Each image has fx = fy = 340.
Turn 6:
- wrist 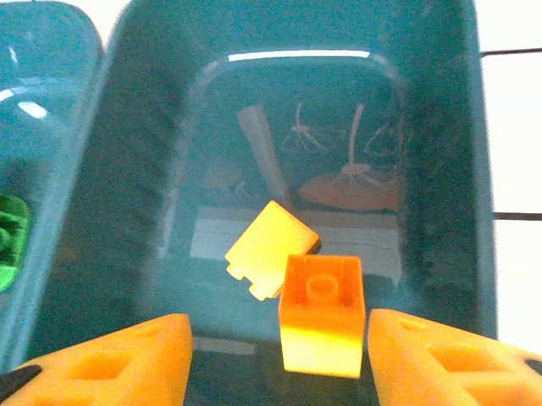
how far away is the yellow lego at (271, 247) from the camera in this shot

About 16.7 centimetres.

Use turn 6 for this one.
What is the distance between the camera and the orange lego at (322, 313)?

Roughly 12.0 centimetres from the viewpoint.

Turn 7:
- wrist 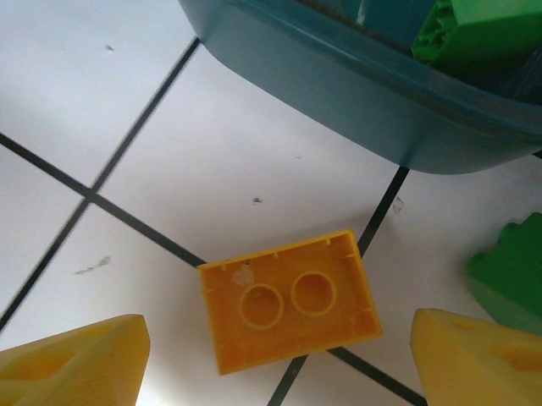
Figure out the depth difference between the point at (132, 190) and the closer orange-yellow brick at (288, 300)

The point at (132, 190) is farther by 3.1 centimetres.

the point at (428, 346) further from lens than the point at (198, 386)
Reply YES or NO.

NO.

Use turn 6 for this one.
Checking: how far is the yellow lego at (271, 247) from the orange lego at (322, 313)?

Close to 5.4 centimetres.

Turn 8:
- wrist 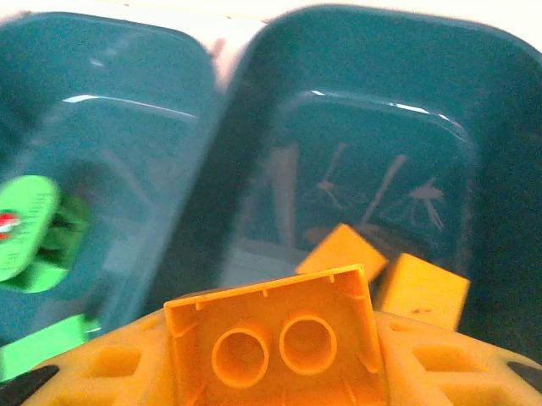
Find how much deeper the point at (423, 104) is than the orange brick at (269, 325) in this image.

Close to 14.8 centimetres.

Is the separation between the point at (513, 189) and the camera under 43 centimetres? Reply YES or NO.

YES.

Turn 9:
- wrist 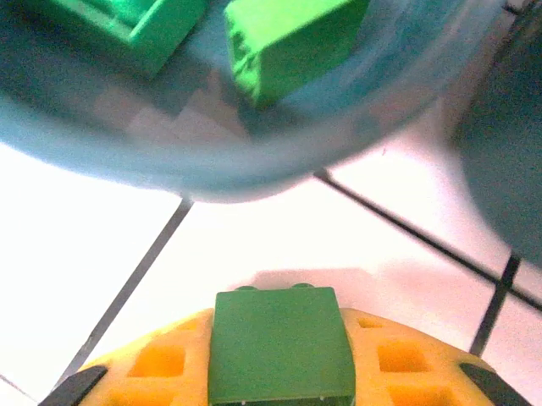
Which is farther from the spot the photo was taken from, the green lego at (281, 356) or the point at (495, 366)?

The point at (495, 366) lies farther out.

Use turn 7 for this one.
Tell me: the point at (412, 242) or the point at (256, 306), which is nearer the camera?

Should be the point at (256, 306).

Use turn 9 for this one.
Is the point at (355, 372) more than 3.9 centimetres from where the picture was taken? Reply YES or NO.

YES.

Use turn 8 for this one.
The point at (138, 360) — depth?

Somewhere near 7.3 centimetres.

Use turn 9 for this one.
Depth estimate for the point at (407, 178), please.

Close to 11.2 centimetres.

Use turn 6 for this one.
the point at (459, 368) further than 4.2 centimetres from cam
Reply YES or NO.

YES.

